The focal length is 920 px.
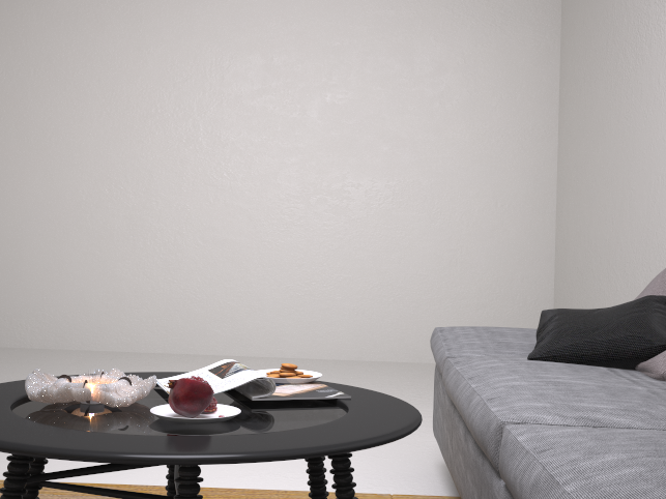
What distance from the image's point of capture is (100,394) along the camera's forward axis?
1765mm

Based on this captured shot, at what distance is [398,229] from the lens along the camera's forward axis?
260 inches

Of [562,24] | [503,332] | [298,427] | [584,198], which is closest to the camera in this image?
[298,427]

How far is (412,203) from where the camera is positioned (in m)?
6.61

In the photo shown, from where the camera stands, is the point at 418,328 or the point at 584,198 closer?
the point at 584,198

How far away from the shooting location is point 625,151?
493 cm

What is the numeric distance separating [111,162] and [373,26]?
7.03 ft

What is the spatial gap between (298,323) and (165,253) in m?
1.09

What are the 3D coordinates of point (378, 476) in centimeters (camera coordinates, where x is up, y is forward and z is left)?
(-78, 320, -16)

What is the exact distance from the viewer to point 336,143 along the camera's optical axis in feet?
21.7

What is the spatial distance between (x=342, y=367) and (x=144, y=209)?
6.03ft

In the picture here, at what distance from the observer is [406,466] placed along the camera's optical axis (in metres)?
3.37

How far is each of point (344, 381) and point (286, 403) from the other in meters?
3.61

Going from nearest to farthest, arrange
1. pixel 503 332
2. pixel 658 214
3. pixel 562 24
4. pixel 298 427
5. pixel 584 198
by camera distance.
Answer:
pixel 298 427 < pixel 503 332 < pixel 658 214 < pixel 584 198 < pixel 562 24

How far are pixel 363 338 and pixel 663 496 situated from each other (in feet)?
17.8

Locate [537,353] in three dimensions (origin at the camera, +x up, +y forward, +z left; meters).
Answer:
(-0.30, 2.68, -0.60)

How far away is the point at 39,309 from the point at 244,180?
1728mm

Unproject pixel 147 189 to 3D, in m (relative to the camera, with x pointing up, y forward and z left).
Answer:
(0.43, 6.65, 1.34)

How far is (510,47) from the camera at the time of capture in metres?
6.60

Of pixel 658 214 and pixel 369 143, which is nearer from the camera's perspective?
pixel 658 214

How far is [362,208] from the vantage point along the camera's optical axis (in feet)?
21.7

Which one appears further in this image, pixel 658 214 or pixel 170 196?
pixel 170 196

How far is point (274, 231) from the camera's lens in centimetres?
663
